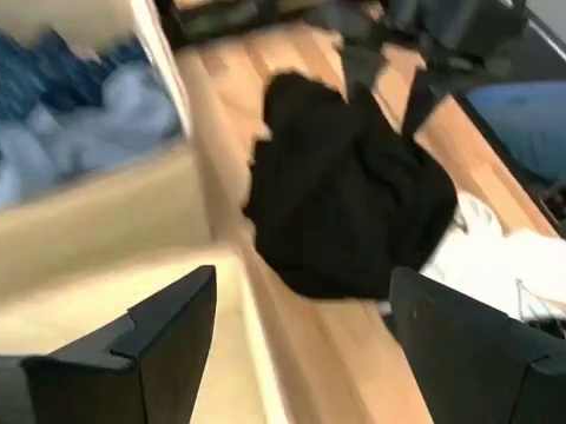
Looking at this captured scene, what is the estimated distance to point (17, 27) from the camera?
350 millimetres

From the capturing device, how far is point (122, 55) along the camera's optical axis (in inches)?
13.40

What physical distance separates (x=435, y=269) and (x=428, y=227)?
86 millimetres

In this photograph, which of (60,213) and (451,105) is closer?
(60,213)

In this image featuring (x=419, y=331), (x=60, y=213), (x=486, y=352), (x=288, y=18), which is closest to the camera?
(x=486, y=352)

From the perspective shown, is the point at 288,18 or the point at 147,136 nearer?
the point at 147,136

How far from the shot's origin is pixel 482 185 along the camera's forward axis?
1.652ft

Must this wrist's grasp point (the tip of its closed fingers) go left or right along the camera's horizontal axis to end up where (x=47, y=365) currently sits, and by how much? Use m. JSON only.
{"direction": "left", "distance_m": 0.029}

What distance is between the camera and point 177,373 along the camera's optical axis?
0.241 ft

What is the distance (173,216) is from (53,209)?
9.5 cm

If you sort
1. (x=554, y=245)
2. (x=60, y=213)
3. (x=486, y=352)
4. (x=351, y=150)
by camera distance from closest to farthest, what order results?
(x=486, y=352), (x=60, y=213), (x=351, y=150), (x=554, y=245)

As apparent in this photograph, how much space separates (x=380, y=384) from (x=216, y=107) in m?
0.393

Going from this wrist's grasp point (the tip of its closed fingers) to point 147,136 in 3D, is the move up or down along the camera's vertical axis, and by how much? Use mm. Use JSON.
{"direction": "up", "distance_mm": 81}

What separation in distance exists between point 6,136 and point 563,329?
1.787 feet

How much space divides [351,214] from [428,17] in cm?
17.1

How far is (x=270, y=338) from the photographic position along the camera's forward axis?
39.8 cm

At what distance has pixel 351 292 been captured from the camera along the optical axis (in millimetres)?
376

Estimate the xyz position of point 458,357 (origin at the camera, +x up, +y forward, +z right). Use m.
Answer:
(-0.028, 0.075, 0.034)

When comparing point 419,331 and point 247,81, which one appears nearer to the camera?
point 419,331

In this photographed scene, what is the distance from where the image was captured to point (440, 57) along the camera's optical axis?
33.2 centimetres

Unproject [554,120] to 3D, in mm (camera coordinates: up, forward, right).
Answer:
(192, 819, 571)

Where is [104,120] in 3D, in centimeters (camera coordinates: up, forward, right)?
(7.4, 30.3, -14.5)

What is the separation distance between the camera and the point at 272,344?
0.396m

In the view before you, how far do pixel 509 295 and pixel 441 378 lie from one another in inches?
16.40

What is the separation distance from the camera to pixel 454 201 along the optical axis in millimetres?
365

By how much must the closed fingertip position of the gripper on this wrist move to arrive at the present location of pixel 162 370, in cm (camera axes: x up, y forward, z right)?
(-0.8, -4.4, -2.7)

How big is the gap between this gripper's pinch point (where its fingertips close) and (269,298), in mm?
316
